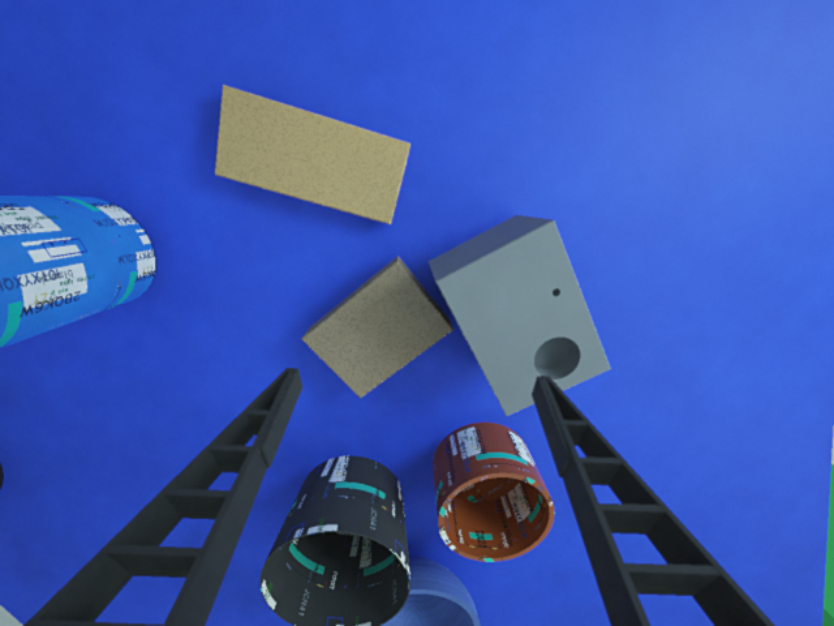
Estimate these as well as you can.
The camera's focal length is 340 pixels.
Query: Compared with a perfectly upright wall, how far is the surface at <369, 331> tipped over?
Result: 90 deg.
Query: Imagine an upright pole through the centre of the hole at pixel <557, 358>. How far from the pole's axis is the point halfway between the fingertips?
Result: 7.9cm.
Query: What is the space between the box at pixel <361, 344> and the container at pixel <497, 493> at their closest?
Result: 7.7cm.
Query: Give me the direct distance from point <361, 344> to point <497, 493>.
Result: 17.6cm.
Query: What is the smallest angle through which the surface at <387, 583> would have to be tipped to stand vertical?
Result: 5 deg.
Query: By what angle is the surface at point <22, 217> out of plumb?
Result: 0 deg.
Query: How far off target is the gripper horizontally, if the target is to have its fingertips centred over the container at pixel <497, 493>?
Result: 14.7cm.
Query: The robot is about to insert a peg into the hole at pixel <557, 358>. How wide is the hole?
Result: 2.5cm.
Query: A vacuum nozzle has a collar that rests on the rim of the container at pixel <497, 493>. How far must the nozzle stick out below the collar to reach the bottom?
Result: 4.7cm.
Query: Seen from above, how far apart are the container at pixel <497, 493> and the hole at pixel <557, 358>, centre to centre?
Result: 12.4cm.
